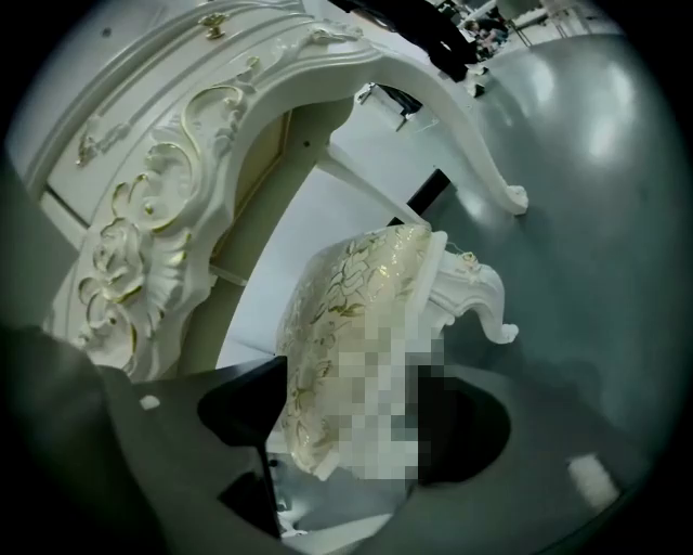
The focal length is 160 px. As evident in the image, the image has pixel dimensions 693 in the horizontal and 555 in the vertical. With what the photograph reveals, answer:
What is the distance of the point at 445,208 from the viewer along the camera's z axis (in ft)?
2.144

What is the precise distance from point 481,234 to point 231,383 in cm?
68.1

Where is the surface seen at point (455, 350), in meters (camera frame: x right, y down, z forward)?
(0.309, 0.204, 0.392)

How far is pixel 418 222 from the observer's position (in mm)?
593

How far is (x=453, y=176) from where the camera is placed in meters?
0.674

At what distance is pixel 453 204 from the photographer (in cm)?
62.3

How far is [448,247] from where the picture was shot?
570 mm

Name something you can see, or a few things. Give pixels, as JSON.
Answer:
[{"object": "carved table leg", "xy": [476, 152]}]

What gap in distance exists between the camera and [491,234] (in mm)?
426

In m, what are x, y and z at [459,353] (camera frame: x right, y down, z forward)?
(0.313, 0.208, 0.377)

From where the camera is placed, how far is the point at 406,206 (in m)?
0.571

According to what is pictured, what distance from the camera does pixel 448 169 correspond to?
719mm
